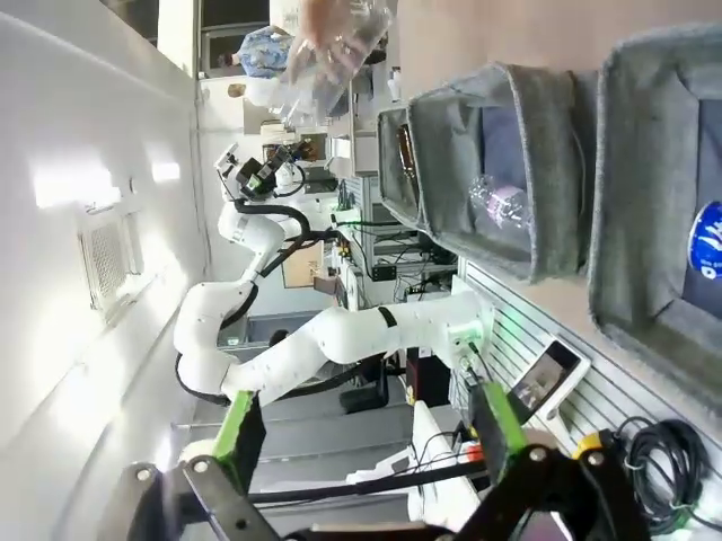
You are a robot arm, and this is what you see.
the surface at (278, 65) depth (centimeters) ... 365.7
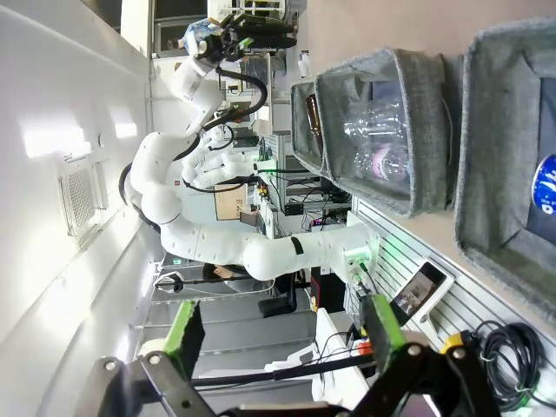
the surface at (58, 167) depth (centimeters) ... 221.6
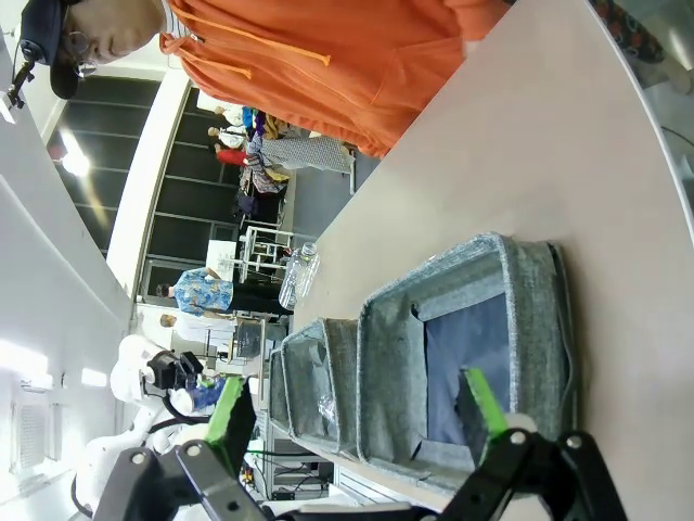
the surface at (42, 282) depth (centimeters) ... 246.5
